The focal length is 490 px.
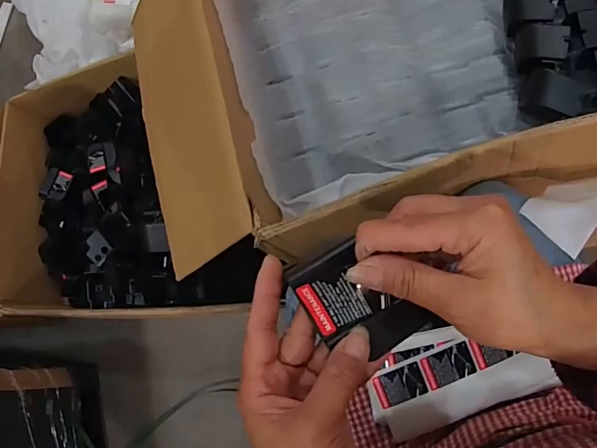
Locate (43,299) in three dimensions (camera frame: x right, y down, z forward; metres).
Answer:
(-0.585, 0.174, 1.002)

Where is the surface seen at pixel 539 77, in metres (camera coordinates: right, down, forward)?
(0.305, -0.185, 0.542)

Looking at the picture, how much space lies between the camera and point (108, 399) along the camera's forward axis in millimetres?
1029

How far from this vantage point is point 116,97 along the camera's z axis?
95.7cm

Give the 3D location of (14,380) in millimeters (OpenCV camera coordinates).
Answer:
(-539, 299, 781)

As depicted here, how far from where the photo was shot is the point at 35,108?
3.108 ft

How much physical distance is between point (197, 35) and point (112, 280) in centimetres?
47.8

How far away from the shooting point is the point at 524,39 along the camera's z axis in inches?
22.07

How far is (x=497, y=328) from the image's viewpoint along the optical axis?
0.226 m

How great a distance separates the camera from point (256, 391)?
261mm

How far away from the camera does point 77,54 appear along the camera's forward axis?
1.043m

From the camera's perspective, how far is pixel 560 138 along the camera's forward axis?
1.423 ft

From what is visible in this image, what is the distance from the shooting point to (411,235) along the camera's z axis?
0.243 m
